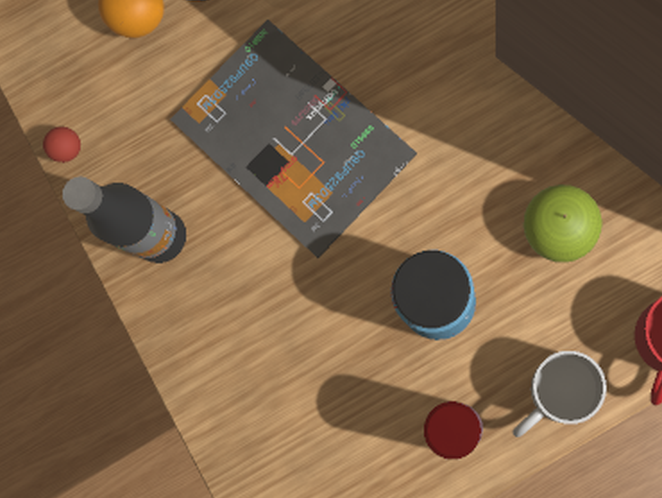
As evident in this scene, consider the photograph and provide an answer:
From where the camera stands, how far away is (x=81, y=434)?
1793 mm

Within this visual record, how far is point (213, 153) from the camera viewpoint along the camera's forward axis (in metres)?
1.185

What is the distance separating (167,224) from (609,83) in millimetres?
469

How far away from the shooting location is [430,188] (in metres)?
1.151

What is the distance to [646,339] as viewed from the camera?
101.2 cm

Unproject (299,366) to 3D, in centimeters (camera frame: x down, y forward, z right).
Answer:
(12.5, 114.4, -3.3)

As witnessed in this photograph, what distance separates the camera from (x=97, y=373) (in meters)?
1.805

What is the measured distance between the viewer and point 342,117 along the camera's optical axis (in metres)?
1.169

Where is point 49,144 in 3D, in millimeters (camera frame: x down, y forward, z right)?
(-114, 1184, -305)

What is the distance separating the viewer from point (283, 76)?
1.187 m

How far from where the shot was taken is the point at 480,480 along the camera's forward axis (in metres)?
1.096

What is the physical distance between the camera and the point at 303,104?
1178 mm

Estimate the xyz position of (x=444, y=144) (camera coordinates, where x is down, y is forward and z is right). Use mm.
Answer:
(-115, 1157, 124)
